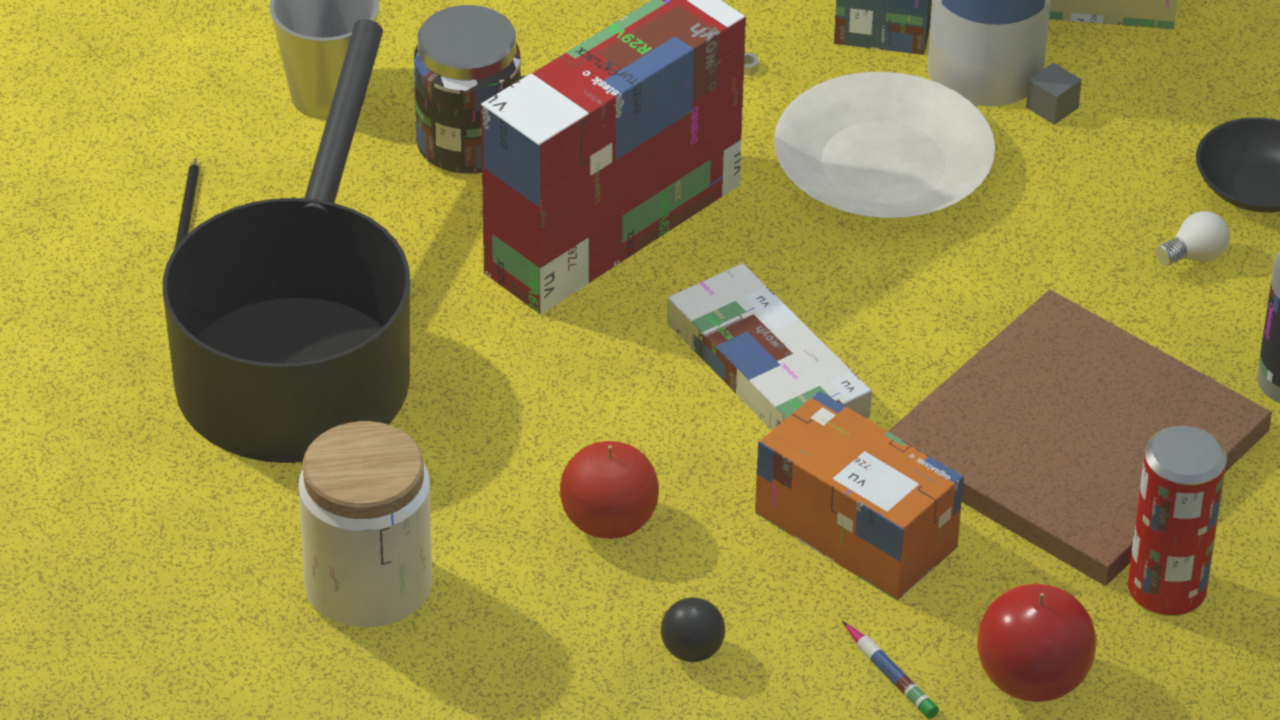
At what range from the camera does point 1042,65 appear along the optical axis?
3.318m

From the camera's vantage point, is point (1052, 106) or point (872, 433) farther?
point (1052, 106)

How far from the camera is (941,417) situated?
3.041 metres

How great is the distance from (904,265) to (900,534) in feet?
1.103

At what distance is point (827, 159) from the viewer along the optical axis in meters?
3.257

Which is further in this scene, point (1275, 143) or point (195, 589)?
point (1275, 143)

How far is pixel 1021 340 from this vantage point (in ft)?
10.161

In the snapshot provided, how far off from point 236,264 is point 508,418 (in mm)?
225

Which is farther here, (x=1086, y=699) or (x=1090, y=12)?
(x=1090, y=12)

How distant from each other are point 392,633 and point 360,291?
1.010 ft

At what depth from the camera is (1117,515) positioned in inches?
117.15

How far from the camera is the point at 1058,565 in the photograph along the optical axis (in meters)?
2.969

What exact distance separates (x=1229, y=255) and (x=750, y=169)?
1.171ft

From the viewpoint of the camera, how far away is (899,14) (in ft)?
10.914

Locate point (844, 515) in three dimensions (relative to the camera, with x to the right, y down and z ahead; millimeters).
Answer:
(136, 103, 2931)

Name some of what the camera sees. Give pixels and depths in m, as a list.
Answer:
- plate (884, 144): 3.270 m
- box (858, 495): 2.917 m

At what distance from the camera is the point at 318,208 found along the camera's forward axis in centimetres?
308.1

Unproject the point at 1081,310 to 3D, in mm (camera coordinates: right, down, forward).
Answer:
(313, -35, 3120)
